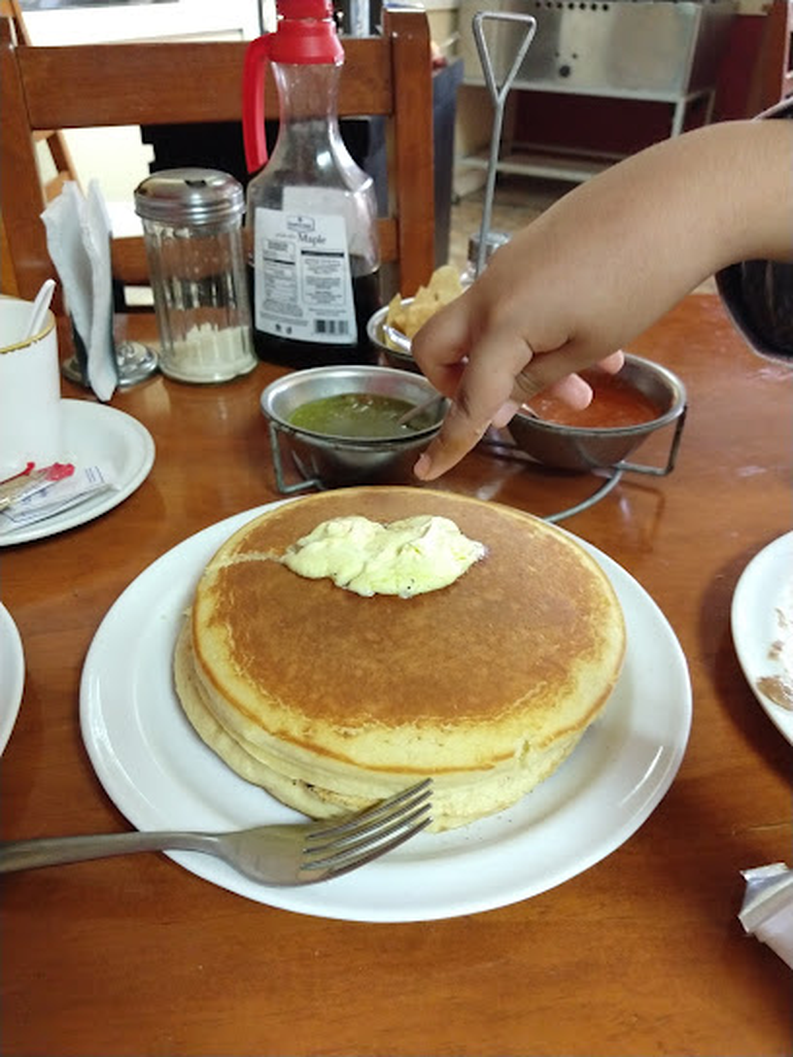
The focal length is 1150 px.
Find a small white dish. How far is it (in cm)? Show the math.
Position in the image: (430, 863)
Endpoints: (80, 717), (657, 799)
Apparent size = √((657 − 80)² + (799 − 717)²) = 583 px
Actual size ≈ 22.6 cm
Depth = focal length × actual size / apparent size = 1150 × 22.6 / 583 = 44.6 cm
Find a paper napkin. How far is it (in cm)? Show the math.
Position in the image: (86, 278)
Endpoints: (70, 181), (103, 399)
Apparent size = √((103 − 70)² + (399 − 181)²) = 220 px
Actual size ≈ 13.1 cm
Depth = focal length × actual size / apparent size = 1150 × 13.1 / 220 = 68.5 cm
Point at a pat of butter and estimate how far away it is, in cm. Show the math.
Position in the image: (385, 554)
Endpoints: (284, 554), (484, 552)
Apparent size = √((484 − 284)² + (554 − 552)²) = 200 px
Actual size ≈ 8.6 cm
Depth = focal length × actual size / apparent size = 1150 × 8.6 / 200 = 49.5 cm
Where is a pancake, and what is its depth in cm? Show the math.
Position in the image: (401, 663)
Endpoints: (175, 671), (622, 651)
Apparent size = √((622 − 175)² + (671 − 651)²) = 447 px
Actual size ≈ 17.7 cm
Depth = focal length × actual size / apparent size = 1150 × 17.7 / 447 = 45.5 cm
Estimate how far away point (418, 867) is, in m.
0.42
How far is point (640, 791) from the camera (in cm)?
43.9
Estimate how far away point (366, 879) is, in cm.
41.3
